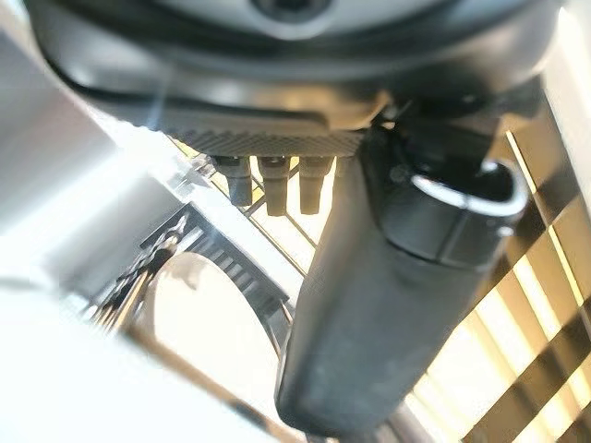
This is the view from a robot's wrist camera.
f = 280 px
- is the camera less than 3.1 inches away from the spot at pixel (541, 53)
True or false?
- true
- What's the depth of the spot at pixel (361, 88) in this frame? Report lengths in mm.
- 49 millimeters
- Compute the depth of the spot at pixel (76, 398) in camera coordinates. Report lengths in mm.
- 91 millimeters
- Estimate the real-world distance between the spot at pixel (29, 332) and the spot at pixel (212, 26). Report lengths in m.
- 0.122 meters
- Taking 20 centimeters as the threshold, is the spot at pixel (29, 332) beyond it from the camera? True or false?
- false
